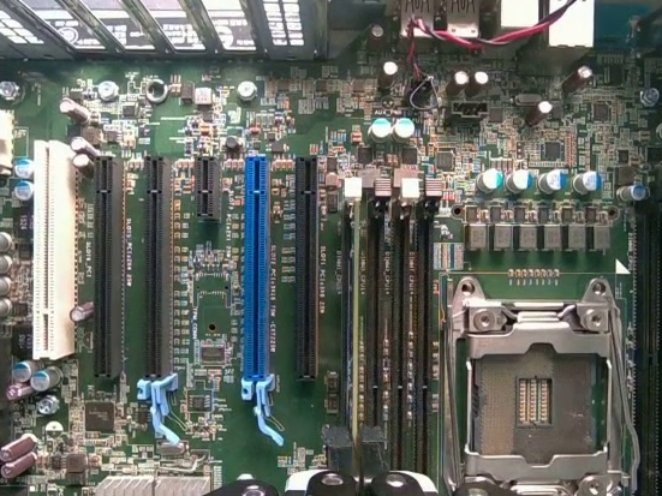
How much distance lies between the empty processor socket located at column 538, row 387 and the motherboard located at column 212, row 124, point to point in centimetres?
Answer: 17.8 centimetres
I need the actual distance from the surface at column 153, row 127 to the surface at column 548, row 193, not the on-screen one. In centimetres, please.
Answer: 17.1 centimetres
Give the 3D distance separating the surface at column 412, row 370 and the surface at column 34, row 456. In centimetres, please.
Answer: 16.5 centimetres
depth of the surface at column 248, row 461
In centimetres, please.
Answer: 19.8 centimetres
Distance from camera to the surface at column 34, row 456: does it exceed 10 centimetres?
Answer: yep
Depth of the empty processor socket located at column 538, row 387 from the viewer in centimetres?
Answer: 19.8 centimetres
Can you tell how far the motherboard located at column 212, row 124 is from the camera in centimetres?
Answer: 20.3 centimetres
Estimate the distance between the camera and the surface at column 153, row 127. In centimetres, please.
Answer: 20.2 centimetres
